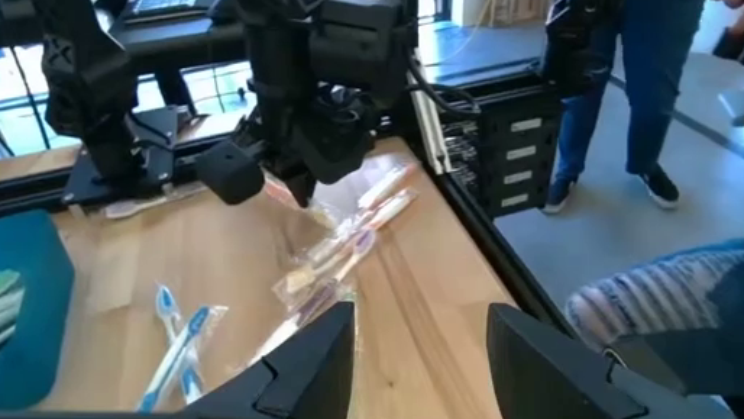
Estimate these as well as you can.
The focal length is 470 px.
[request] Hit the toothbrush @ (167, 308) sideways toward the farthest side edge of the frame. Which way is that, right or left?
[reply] right
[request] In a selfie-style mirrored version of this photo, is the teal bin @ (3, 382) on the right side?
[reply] yes
